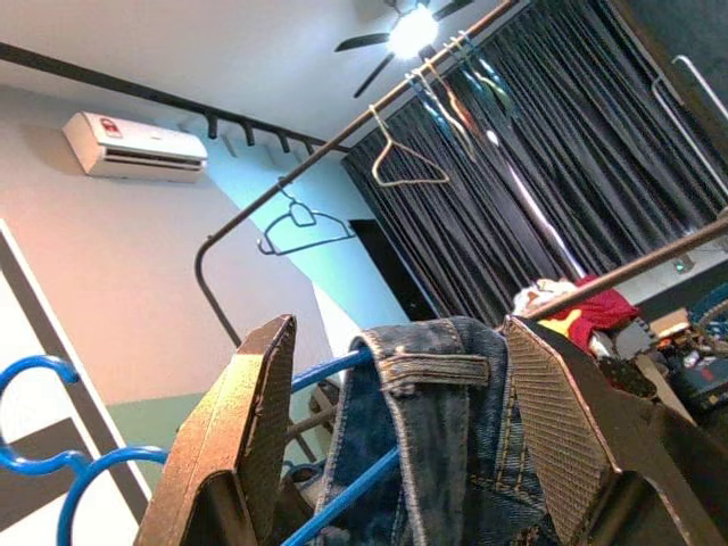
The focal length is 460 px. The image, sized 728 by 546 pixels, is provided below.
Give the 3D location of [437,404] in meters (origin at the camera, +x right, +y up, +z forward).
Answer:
(0.028, -0.053, 0.179)

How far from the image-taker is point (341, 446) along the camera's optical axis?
211 millimetres

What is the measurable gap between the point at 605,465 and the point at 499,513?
135 millimetres

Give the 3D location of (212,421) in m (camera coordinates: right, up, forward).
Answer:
(-0.025, -0.025, 0.075)

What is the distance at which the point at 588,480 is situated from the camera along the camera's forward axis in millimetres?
72

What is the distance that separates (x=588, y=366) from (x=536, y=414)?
0.051 feet

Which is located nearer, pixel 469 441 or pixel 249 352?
pixel 249 352

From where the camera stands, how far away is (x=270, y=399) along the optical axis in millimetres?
83

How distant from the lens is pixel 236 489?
0.07 metres

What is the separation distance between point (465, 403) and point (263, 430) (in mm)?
124

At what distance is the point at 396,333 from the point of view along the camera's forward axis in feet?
0.64

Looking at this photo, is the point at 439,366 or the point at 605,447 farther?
the point at 439,366

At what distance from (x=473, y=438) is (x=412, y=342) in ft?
0.15

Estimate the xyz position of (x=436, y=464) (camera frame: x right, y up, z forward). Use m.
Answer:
(0.027, -0.075, 0.174)

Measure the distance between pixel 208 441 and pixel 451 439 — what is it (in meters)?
0.13

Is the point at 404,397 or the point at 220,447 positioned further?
the point at 404,397

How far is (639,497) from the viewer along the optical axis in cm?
6.6

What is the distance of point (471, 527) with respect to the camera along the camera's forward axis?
7.20 inches

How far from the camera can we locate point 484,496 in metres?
0.18

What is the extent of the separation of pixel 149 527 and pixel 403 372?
4.80 inches

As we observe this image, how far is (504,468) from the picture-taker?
0.18 metres
